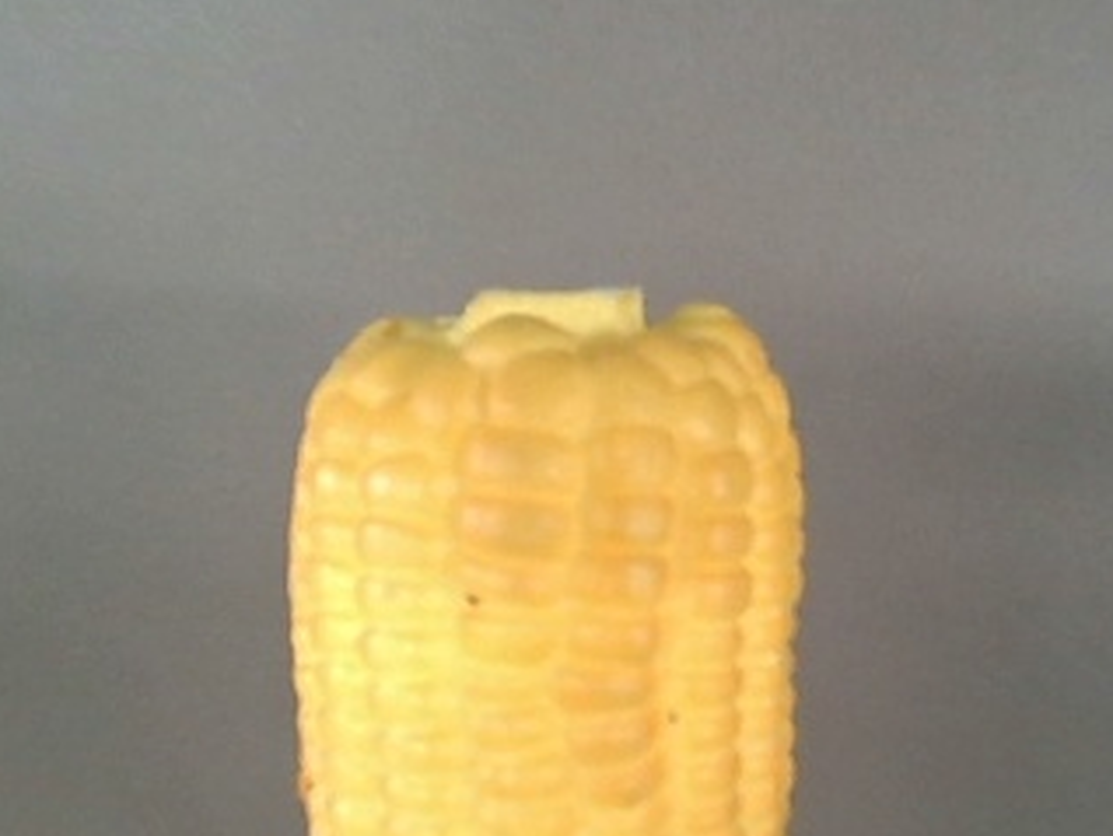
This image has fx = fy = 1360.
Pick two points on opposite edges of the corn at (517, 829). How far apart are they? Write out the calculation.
True size ≈ 4.5 cm
Opposite edges: (309, 829), (785, 829)
Size in the image = 785 − 309 = 476 px
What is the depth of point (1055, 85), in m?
0.27
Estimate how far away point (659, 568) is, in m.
0.12
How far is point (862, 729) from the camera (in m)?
0.30
